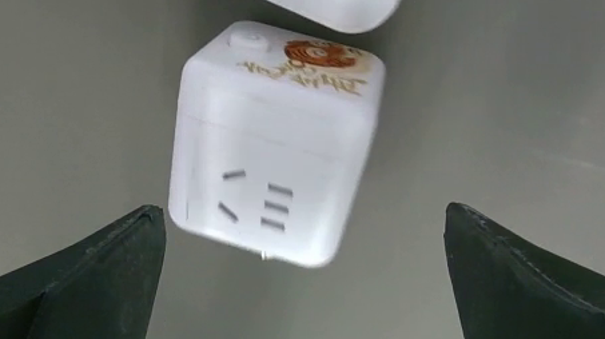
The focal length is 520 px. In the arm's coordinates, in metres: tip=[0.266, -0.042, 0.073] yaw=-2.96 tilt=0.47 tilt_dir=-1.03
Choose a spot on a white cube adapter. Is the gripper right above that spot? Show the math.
White cube adapter: at (279, 103)
Going straight down, the gripper lands at: (305, 209)
Gap right in the image: about -0.006 m
Gap up in the image: about 0.032 m
Image right, in the arm's axes = (cos(yaw), sin(yaw)) = (cos(-2.96), sin(-2.96)) = (-0.984, -0.181)
Image up, in the arm's axes = (-sin(yaw), cos(yaw)) = (0.181, -0.984)
Move = gap right * image right + gap up * image up = -0.006 * (-0.984, -0.181) + 0.032 * (0.181, -0.984) = (0.012, -0.030) m
New position = tip + move = (0.266, -0.042) + (0.012, -0.030) = (0.278, -0.072) m
Length of the move = sqrt(0.012^2 + (-0.030)^2) = 0.032 m
Lined up (within 0.02 m)? 0.032 >= 0.02, so no
